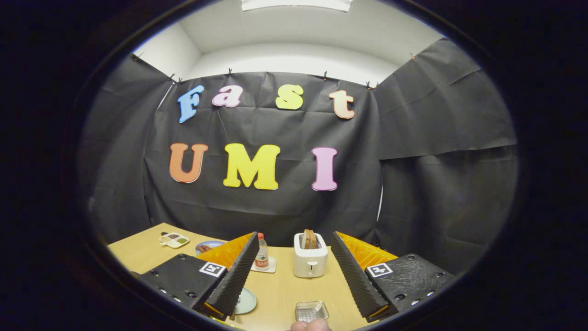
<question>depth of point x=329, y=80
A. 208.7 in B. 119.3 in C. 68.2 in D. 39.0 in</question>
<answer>D</answer>
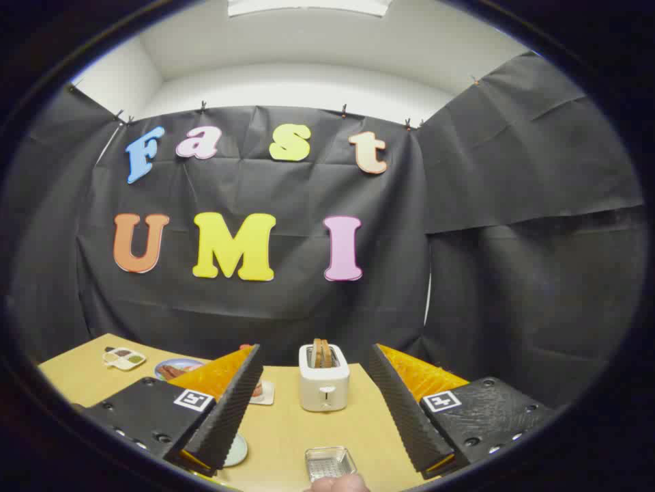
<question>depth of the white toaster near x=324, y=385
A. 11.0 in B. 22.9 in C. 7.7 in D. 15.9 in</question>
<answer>D</answer>
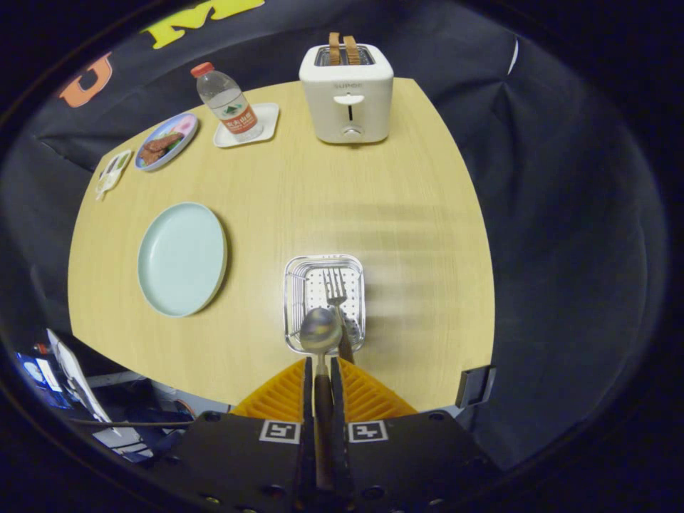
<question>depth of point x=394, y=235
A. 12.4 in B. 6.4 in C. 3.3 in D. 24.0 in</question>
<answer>A</answer>
